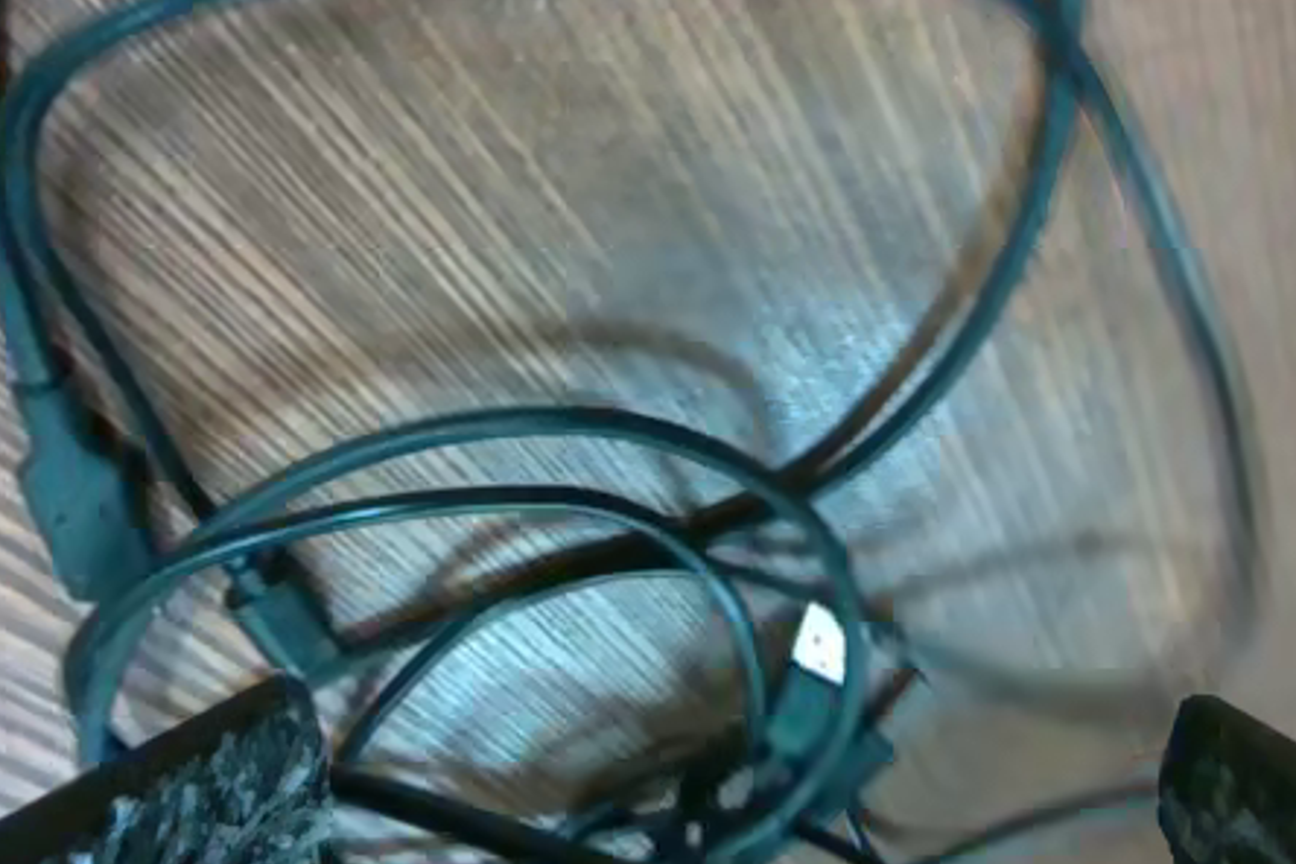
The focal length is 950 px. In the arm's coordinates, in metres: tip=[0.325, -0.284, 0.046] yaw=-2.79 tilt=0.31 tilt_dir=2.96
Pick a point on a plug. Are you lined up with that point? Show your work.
Plug: pixel (83, 474)
Spot straight below the gripper: (650, 425)
Offset right in the picture ~ -0.074 m
Offset up in the picture ~ 0.004 m
Picture right, in the arm's axes = (cos(yaw), sin(yaw)) = (cos(-2.79), sin(-2.79)) = (-0.939, -0.344)
Picture up, in the arm's axes = (-sin(yaw), cos(yaw)) = (0.344, -0.939)
Move = offset right * picture right + offset up * picture up = -0.074 * (-0.939, -0.344) + 0.004 * (0.344, -0.939) = (0.071, 0.022) m
New position = tip + move = (0.325, -0.284) + (0.071, 0.022) = (0.396, -0.262) m
Distance to move = sqrt(0.071**2 + 0.022**2) = 0.074 m
Lined up (within 0.02 m)? 0.074 >= 0.02, so no
